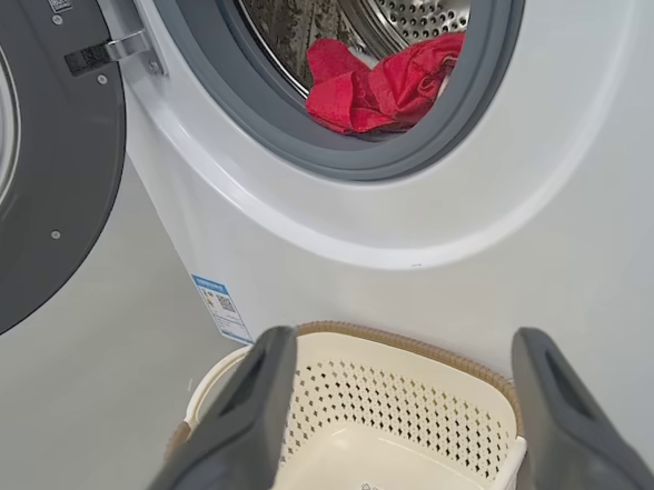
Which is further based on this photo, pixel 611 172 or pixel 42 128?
pixel 42 128

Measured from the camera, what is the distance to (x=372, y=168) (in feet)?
1.461

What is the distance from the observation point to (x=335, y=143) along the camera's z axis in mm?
486

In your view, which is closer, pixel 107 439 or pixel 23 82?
pixel 23 82

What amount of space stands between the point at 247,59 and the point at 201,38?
0.052 m

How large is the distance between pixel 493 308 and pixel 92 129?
38.7 cm

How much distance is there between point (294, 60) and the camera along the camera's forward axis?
0.576 metres

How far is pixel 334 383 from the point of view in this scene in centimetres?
59.1

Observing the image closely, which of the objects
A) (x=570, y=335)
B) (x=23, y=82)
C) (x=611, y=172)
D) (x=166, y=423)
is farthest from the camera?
(x=166, y=423)

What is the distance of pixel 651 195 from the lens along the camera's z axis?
297mm

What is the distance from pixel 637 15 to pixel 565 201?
11.2cm

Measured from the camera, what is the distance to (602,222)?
0.326m

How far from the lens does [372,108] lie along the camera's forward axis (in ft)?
1.667

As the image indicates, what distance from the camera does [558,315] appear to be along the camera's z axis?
38.7 cm

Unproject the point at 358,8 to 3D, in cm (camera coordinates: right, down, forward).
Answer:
(4.3, -30.7, 74.0)

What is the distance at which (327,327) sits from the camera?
559mm

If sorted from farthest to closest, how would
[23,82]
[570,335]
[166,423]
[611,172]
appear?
[166,423]
[23,82]
[570,335]
[611,172]

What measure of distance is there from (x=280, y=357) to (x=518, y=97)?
0.300 meters

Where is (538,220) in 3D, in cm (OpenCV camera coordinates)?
(14.0, -1.7, 35.3)

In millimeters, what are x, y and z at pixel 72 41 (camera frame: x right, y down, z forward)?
(-211, -168, 494)

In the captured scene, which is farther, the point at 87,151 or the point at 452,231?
the point at 87,151

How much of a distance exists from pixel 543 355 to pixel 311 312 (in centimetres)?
51.2

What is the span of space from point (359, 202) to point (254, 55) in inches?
7.32
